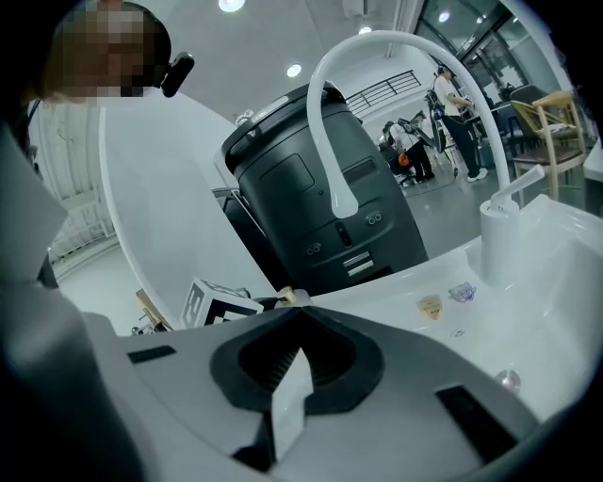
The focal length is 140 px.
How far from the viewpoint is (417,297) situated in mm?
182

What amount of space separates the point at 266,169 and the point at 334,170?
0.38 m

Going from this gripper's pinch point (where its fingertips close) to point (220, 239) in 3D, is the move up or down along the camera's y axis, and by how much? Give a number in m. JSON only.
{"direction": "up", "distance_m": 0.048}

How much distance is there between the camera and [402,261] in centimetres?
46.3

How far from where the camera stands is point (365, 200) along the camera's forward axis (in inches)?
16.71

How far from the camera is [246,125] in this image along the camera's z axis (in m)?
0.35

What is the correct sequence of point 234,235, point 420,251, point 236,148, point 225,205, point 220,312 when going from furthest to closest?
point 225,205 > point 420,251 > point 236,148 > point 234,235 > point 220,312

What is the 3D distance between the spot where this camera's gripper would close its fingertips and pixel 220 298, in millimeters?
82

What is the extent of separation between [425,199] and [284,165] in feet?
8.12

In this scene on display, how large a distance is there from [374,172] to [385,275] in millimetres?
369

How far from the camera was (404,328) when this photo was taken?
0.16 meters

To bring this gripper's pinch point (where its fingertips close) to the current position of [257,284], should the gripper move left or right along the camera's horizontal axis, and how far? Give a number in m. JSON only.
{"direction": "left", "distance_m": 0.111}

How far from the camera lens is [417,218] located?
5.155ft

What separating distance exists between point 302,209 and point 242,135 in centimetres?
30.6

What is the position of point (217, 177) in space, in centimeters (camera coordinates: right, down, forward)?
(-102.8, -73.5, 151.2)

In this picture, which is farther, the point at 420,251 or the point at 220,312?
the point at 420,251

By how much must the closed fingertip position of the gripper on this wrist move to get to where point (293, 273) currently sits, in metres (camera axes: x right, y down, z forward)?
(-0.025, 0.092, 0.454)

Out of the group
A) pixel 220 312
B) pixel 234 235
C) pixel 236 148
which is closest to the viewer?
pixel 220 312

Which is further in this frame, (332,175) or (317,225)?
(317,225)

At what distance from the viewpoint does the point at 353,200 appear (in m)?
0.14

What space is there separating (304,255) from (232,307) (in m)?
0.38

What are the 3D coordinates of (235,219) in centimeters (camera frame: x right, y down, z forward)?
(-37.0, -9.9, 74.8)

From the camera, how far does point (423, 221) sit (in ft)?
4.82

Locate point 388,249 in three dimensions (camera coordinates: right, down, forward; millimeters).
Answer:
(307, 40, 453)

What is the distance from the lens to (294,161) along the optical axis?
1.382 feet

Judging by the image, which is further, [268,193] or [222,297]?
[268,193]

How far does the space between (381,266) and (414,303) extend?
313mm
